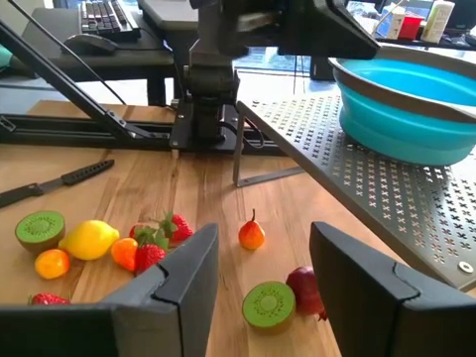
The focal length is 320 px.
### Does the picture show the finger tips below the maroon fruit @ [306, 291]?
No

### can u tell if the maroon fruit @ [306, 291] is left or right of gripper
Right

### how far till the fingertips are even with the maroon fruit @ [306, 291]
~15.7 cm

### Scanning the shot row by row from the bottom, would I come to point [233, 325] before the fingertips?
Yes

